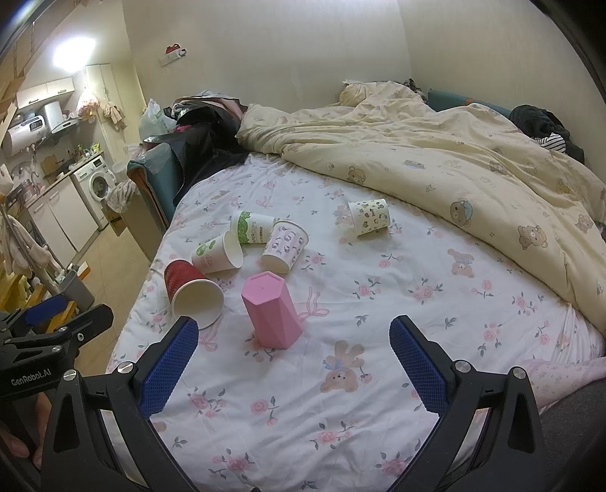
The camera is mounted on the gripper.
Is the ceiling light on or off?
The ceiling light is on.

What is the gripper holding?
Nothing.

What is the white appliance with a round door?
It is a front-loading washing machine.

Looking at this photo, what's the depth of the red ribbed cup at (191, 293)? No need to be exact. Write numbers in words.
thirty-two centimetres

